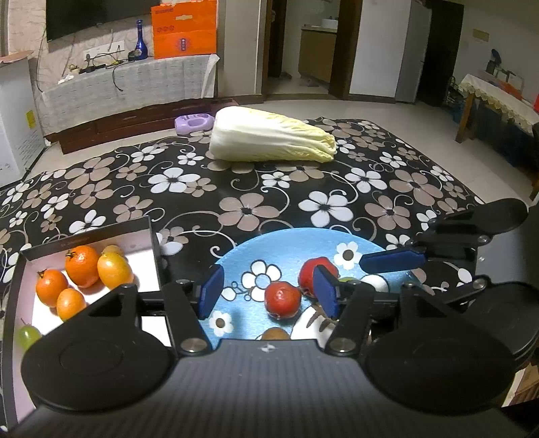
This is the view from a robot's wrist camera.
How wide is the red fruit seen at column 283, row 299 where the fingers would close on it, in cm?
2.9 centimeters

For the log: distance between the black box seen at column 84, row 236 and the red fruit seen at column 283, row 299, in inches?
8.0 inches

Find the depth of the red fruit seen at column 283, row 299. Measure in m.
0.185 meters

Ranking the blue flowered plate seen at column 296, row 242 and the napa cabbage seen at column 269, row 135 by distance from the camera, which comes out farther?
The napa cabbage

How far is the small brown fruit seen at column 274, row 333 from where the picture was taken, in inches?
6.6 inches

